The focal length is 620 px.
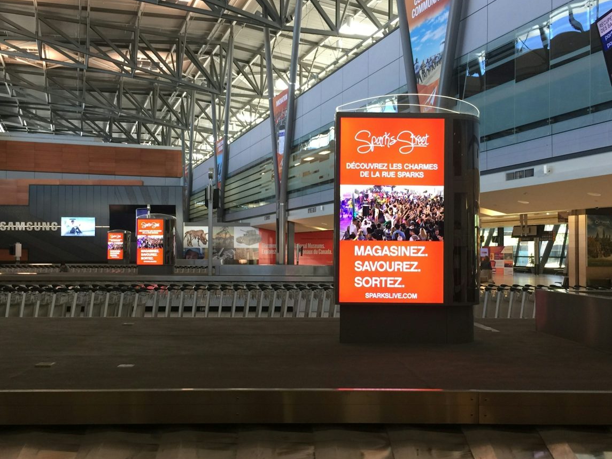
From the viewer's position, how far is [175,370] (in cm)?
434

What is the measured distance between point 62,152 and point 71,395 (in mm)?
33673

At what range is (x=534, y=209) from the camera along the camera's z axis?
72.7 ft

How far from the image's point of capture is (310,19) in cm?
3628

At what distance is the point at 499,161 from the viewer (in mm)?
17634

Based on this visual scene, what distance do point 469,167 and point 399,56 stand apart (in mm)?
17759

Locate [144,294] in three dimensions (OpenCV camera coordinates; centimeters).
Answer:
(-326, 130, 1231)

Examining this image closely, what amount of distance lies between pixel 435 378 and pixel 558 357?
5.00 feet

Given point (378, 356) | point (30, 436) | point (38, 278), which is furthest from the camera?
point (38, 278)

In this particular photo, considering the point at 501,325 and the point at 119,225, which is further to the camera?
the point at 119,225

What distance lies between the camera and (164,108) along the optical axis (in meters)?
55.9

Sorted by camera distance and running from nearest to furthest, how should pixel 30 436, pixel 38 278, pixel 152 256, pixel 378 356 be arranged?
pixel 30 436, pixel 378 356, pixel 38 278, pixel 152 256

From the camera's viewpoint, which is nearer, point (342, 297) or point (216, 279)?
point (342, 297)

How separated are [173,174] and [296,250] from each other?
860 centimetres

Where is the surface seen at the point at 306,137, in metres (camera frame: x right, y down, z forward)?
(0.02, -4.75, 32.03)

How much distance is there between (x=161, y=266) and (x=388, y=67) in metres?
11.4

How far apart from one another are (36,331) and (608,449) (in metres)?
5.48

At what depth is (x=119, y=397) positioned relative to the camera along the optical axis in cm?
359

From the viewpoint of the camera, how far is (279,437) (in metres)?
3.65

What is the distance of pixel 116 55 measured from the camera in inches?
1482

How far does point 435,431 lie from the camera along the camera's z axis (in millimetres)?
3735

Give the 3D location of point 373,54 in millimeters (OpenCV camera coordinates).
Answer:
(2697, -7013, 24992)
